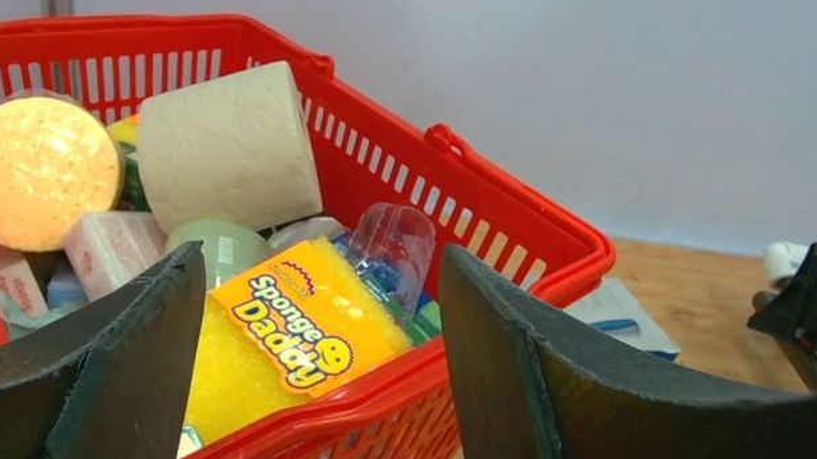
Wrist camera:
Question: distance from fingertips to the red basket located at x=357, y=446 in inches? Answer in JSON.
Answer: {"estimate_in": 6.1}

